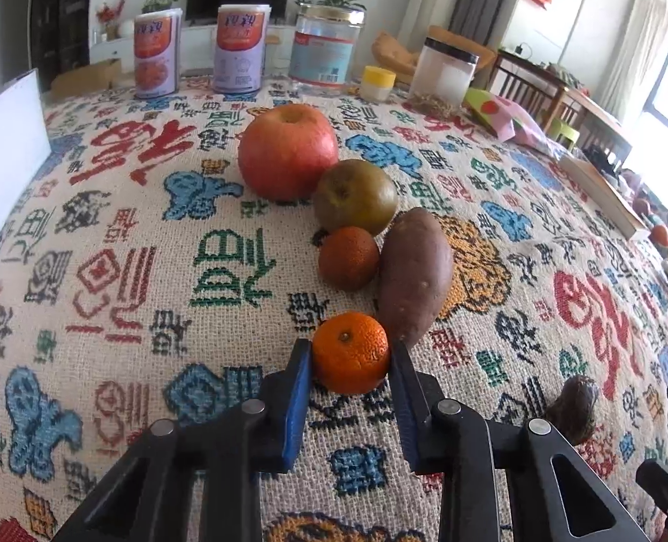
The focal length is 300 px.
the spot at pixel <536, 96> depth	1441 millimeters
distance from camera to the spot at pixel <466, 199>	247 millimeters
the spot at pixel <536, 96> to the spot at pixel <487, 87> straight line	462 millimeters
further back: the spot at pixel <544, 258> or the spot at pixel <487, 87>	the spot at pixel <487, 87>
